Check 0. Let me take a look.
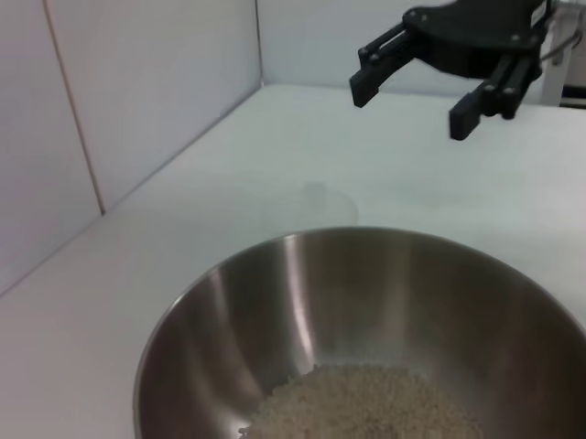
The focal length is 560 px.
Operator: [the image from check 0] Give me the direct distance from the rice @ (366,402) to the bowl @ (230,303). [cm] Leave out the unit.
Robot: 10.7
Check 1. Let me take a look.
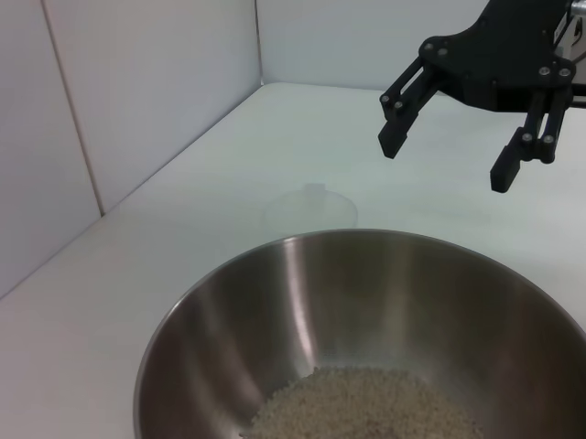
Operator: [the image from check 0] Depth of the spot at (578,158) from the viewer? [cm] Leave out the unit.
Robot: 60.5
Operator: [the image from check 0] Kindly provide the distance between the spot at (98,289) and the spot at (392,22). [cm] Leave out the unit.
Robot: 52.1
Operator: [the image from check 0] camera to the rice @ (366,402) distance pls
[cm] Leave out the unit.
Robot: 35.2
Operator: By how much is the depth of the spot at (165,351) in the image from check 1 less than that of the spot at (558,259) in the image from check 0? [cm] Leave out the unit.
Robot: 17.3
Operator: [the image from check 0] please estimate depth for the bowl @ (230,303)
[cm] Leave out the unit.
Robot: 34.0
